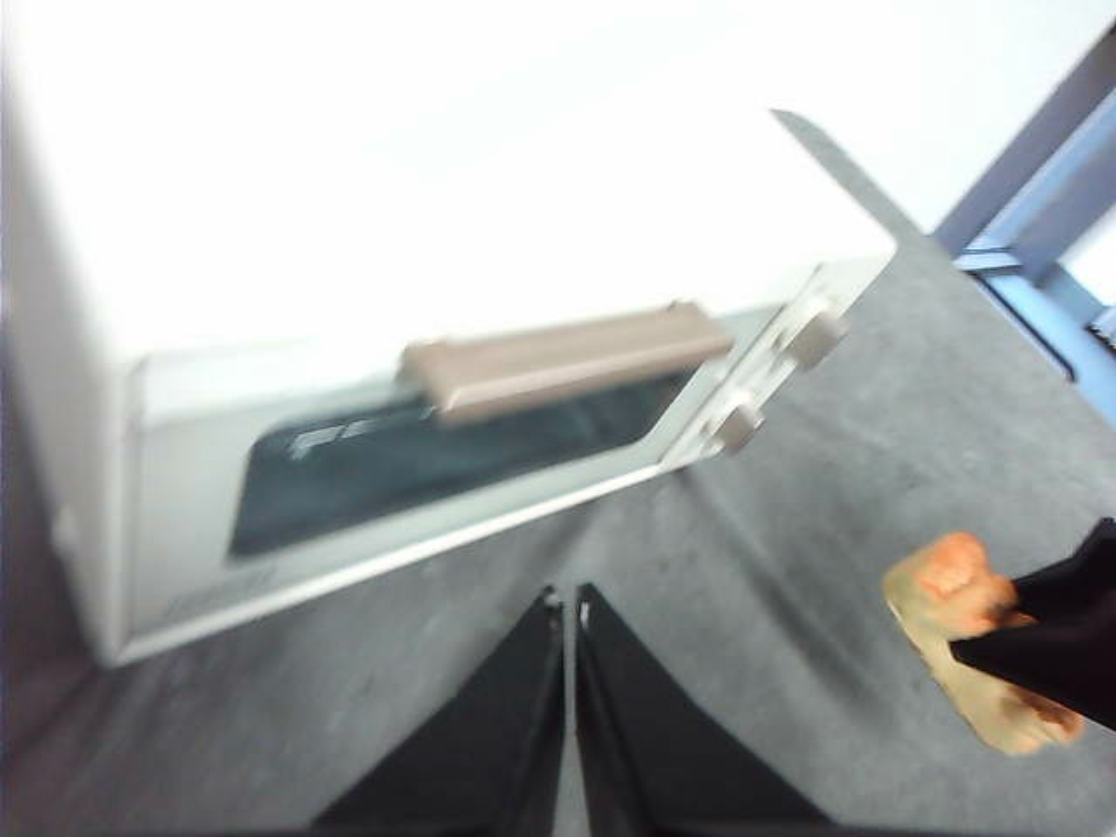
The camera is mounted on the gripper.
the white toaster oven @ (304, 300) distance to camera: 222 millimeters
